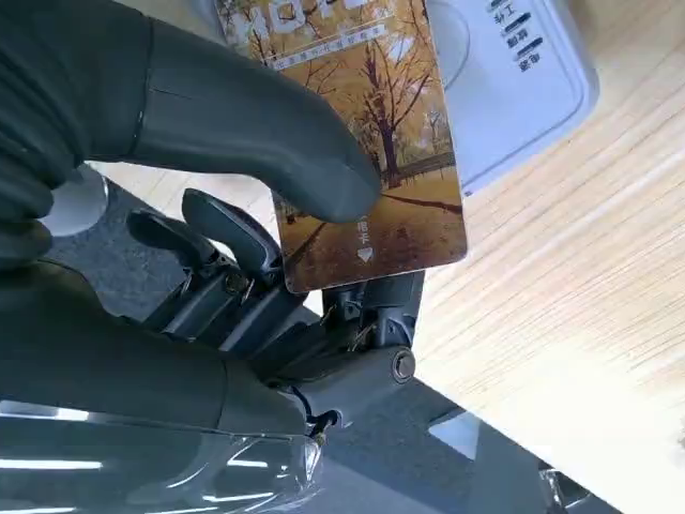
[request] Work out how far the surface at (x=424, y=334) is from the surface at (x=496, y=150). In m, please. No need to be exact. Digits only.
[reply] 0.11
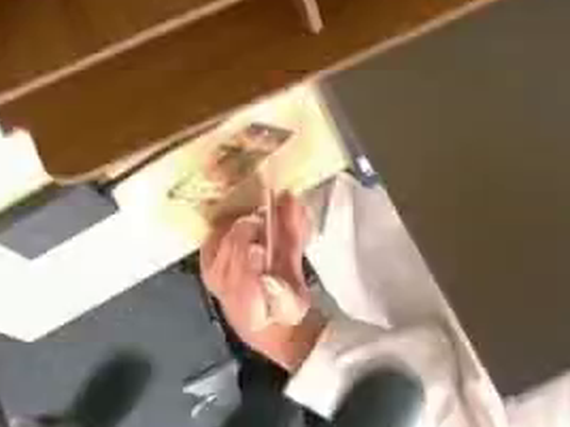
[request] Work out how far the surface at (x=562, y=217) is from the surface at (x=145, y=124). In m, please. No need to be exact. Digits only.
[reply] 0.18
